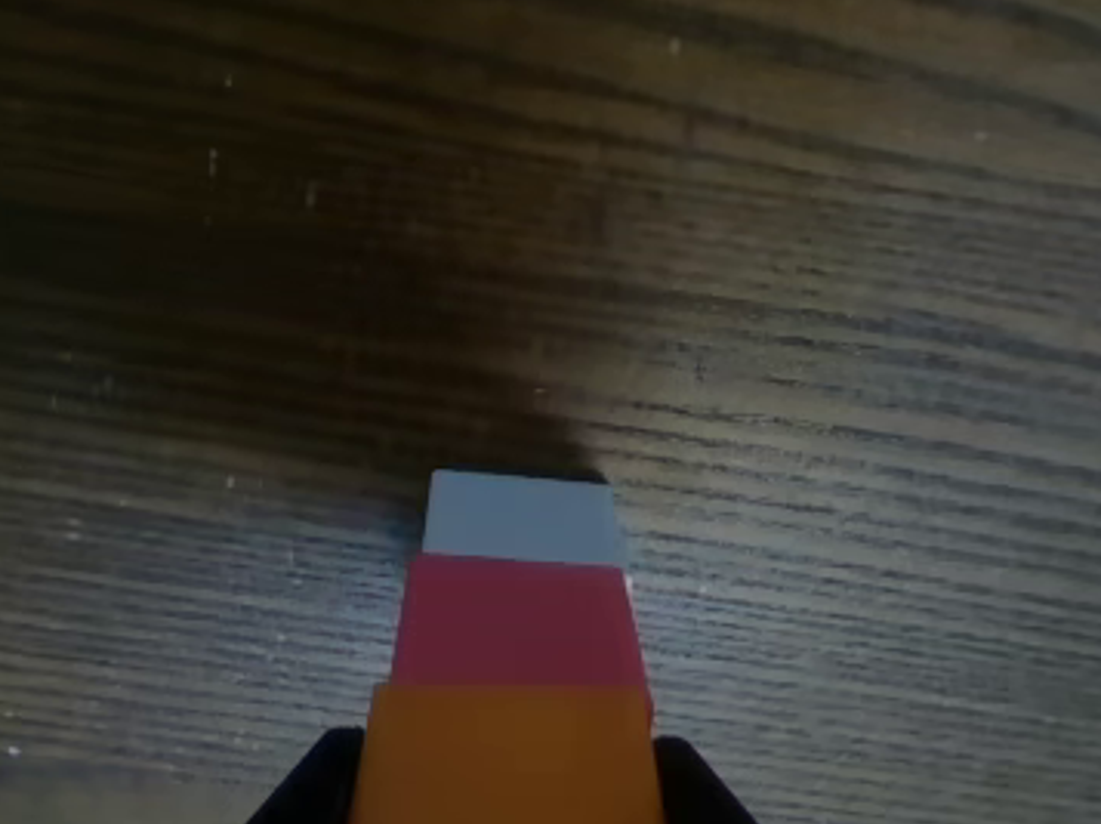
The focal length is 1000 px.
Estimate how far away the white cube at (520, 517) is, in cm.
13.0
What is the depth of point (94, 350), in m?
0.137
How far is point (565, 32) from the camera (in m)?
0.124
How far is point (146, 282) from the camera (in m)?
0.134
